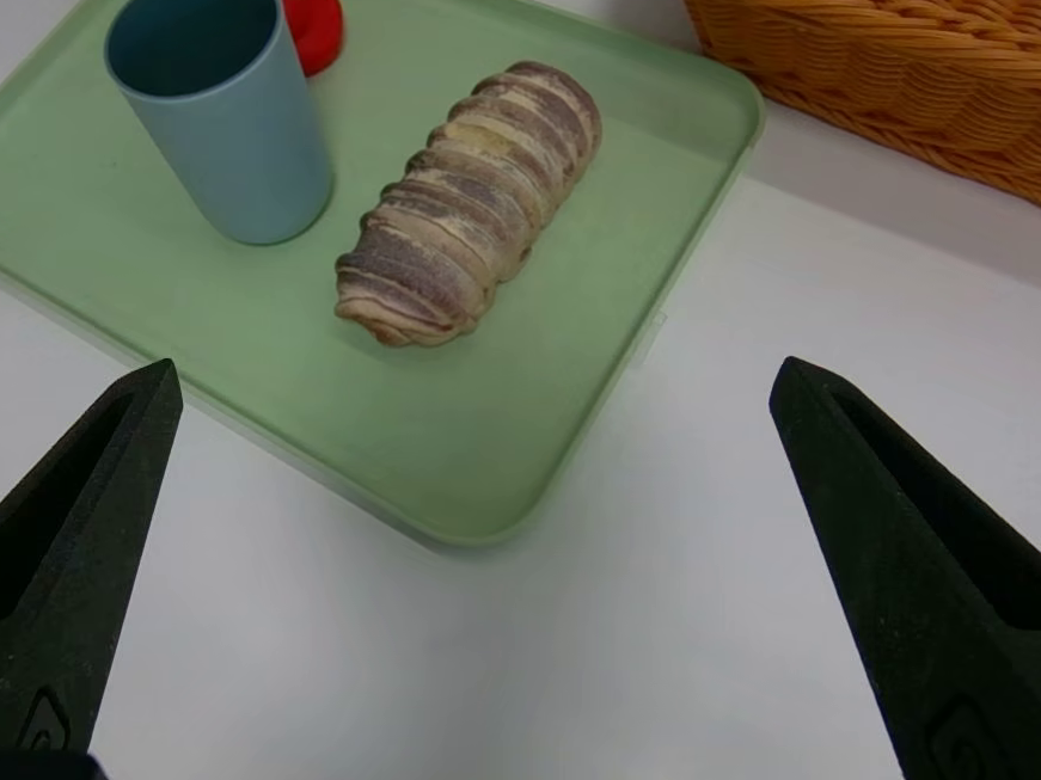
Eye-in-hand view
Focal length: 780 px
how long is the thing, the striped croissant-like bread
0.147 m
how wide the striped croissant-like bread is?
0.067 m
From this vantage point, how far off is the bare green tray?
0.332 m
